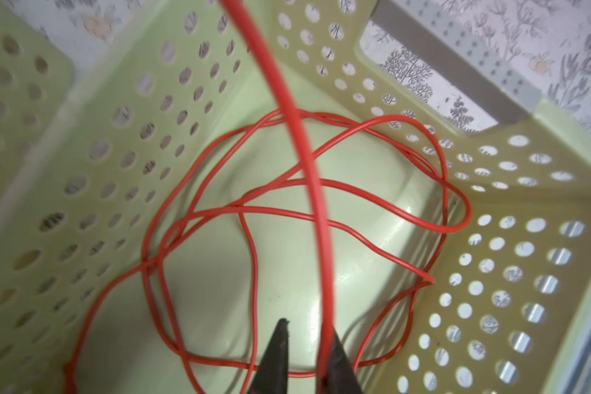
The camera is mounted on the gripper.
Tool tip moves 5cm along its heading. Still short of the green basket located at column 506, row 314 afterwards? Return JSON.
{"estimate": false}

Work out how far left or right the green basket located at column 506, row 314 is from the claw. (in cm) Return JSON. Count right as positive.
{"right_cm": 10.7}

